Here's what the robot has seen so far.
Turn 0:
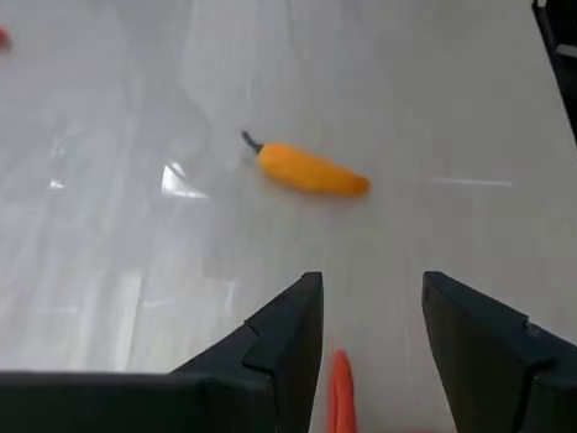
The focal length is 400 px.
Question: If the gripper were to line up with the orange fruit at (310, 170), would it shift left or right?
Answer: left

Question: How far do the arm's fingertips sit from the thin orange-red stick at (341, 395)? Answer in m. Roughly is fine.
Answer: 0.07 meters

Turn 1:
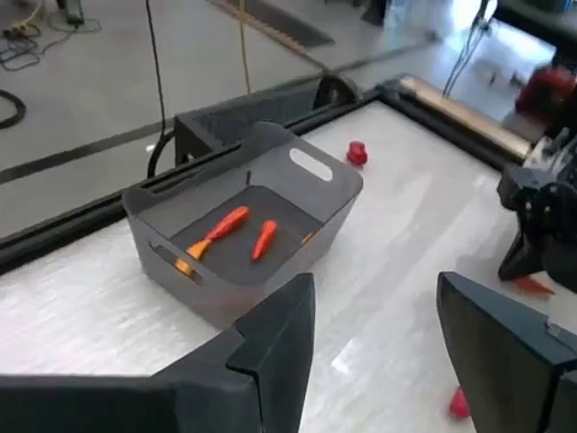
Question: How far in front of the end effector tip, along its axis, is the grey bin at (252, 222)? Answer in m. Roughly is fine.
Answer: 0.31 meters

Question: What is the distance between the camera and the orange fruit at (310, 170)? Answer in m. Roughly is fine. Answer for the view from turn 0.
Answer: 0.19 meters

